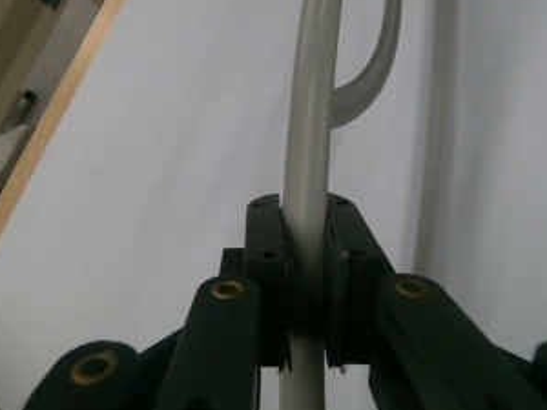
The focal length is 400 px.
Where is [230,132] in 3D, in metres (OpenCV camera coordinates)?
(-0.027, -0.045, 0.241)

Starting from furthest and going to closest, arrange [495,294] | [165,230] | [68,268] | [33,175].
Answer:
[33,175] → [68,268] → [165,230] → [495,294]

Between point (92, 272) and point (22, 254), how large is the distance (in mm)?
98

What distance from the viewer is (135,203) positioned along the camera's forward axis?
0.26 meters

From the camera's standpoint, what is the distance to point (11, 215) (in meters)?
0.34

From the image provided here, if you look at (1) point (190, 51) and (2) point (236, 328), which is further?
(1) point (190, 51)

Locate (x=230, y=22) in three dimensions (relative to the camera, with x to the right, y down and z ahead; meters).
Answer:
(-0.031, -0.131, 0.280)

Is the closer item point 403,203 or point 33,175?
point 403,203

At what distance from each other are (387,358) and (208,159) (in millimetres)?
190

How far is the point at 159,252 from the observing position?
236 millimetres

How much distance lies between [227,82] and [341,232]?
19.9 cm

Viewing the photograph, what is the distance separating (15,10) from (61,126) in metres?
1.12

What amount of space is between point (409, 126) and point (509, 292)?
8.2cm

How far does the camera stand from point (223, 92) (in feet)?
0.85

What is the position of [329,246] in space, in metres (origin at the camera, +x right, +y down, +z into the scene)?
(0.012, 0.009, 0.086)

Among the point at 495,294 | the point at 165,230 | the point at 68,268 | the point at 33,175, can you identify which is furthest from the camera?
the point at 33,175

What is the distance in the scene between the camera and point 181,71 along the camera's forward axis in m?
0.29

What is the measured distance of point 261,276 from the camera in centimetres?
7.8

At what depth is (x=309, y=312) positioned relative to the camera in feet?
0.28

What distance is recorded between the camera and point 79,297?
0.26 m

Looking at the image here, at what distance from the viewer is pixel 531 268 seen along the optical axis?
14.3 cm

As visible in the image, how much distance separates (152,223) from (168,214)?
1.4 cm

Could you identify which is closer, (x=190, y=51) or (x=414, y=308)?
(x=414, y=308)
